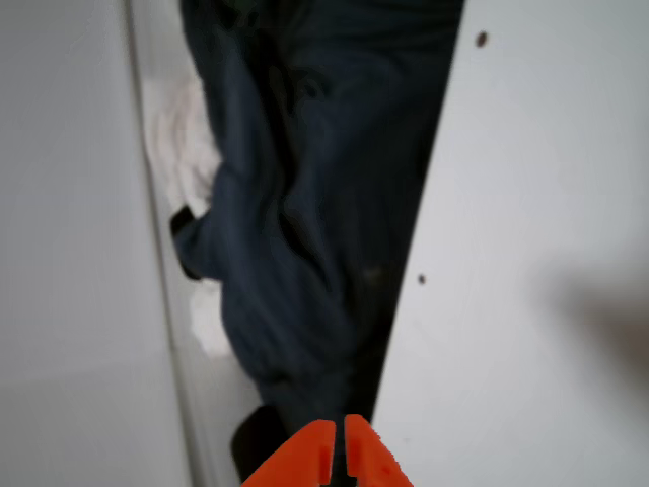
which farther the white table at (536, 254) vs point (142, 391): point (142, 391)
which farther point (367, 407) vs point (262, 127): point (367, 407)
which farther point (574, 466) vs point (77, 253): point (77, 253)
